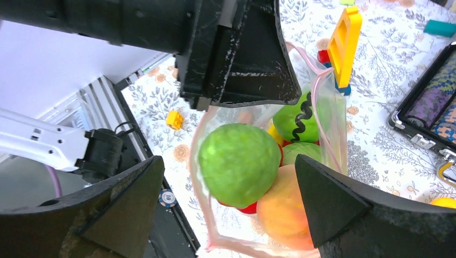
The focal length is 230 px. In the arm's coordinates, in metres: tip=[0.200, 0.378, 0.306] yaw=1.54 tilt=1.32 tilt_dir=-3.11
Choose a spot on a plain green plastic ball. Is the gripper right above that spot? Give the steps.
Plain green plastic ball: pixel (239, 161)
Going straight down, the gripper lands at: (236, 169)
Offset right in the picture ≈ 0.003 m
Offset up in the picture ≈ 0.005 m
Picture right, in the arm's axes = (cos(yaw), sin(yaw)) = (cos(1.54), sin(1.54)) = (0.031, 1.000)
Picture up, in the arm's axes = (-sin(yaw), cos(yaw)) = (-1.000, 0.031)
Move = offset right × picture right + offset up × picture up = 0.003 × (0.031, 1.000) + 0.005 × (-1.000, 0.031) = (-0.005, 0.003) m
Target = tip + move = (0.200, 0.378) + (-0.005, 0.003) = (0.195, 0.381) m
Distance to move = √((-0.005)² + 0.003²) = 0.006 m
Lined up (within 0.02 m)? 0.006 < 0.02, so yes
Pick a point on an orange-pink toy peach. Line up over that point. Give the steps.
Orange-pink toy peach: pixel (282, 210)
Going straight down, the gripper lands at: (236, 169)
Offset right in the picture ≈ 0.029 m
Offset up in the picture ≈ -0.025 m
Picture right, in the arm's axes = (cos(yaw), sin(yaw)) = (cos(1.54), sin(1.54)) = (0.031, 1.000)
Picture up, in the arm's axes = (-sin(yaw), cos(yaw)) = (-1.000, 0.031)
Move = offset right × picture right + offset up × picture up = 0.029 × (0.031, 1.000) + (-0.025) × (-1.000, 0.031) = (0.026, 0.028) m
Target = tip + move = (0.200, 0.378) + (0.026, 0.028) = (0.226, 0.406) m
Distance to move = √(0.026² + 0.028²) = 0.038 m
Lined up before moving (within 0.02 m)? 0.038 ≥ 0.02, so no
